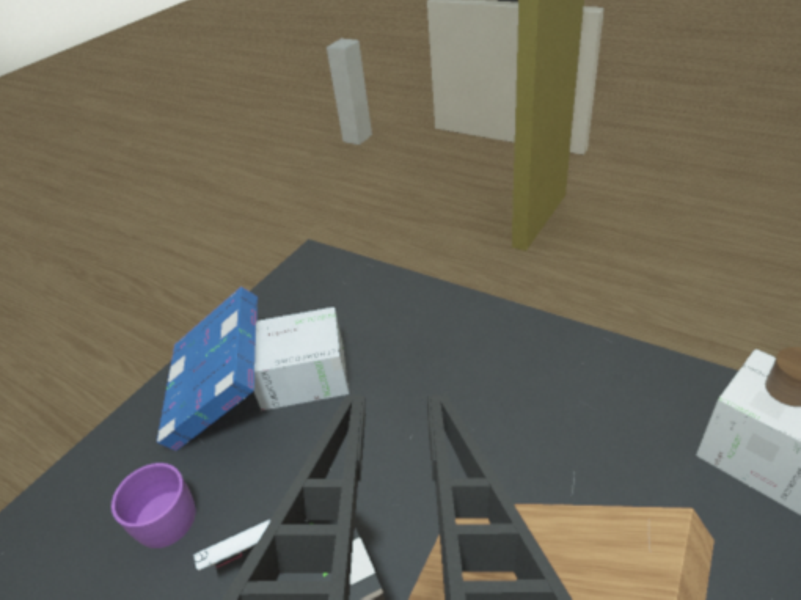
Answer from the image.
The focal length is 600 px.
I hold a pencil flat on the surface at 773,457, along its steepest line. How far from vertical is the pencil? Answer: 0 deg
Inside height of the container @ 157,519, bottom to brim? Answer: 2.7 centimeters
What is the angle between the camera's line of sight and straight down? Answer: 49 deg
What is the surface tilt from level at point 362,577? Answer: 0 deg
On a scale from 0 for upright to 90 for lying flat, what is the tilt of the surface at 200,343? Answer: 55 deg
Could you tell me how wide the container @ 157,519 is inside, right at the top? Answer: 3.6 centimeters
